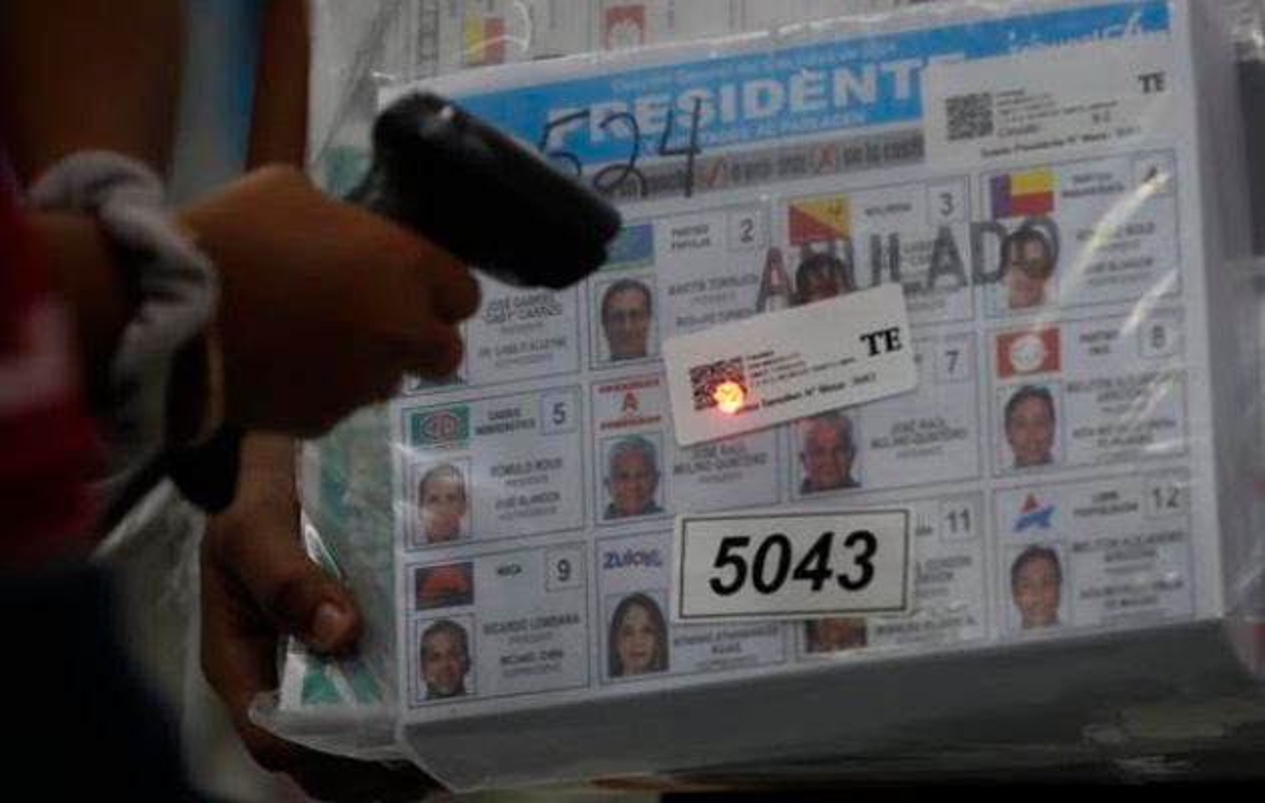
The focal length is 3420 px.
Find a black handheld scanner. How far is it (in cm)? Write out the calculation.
Position in the image: (484, 195)
Edge pixels: (374, 137), (605, 259)
Size in pixels = √((605 − 374)² + (259 − 137)²) = 261 px
Physical size ≈ 8.4 cm
Distance = focal length × physical size ÷ size in pixels = 3420 × 8.4 ÷ 261 = 110.1 cm
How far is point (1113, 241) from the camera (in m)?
1.172
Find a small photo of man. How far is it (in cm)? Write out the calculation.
Position in the image: (631, 478)
Edge pixels: (629, 516), (635, 436)
Size in pixels = √((635 − 629)² + (516 − 436)²) = 80 px
Physical size ≈ 2.9 cm
Distance = focal length × physical size ÷ size in pixels = 3420 × 2.9 ÷ 80 = 124.0 cm
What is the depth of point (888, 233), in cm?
119.7
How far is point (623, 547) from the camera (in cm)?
121.0
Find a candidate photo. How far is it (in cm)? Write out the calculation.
Position in the image: (637, 637)
Edge pixels: (633, 673), (641, 595)
Size in pixels = √((641 − 633)² + (673 − 595)²) = 78 px
Physical size ≈ 2.8 cm
Distance = focal length × physical size ÷ size in pixels = 3420 × 2.8 ÷ 78 = 122.8 cm
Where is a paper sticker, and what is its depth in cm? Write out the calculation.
Position in the image: (790, 364)
Edge pixels: (671, 396), (908, 332)
Size in pixels = √((908 − 671)² + (396 − 332)²) = 245 px
Physical size ≈ 8.6 cm
Distance = focal length × physical size ÷ size in pixels = 3420 × 8.6 ÷ 245 = 120.0 cm
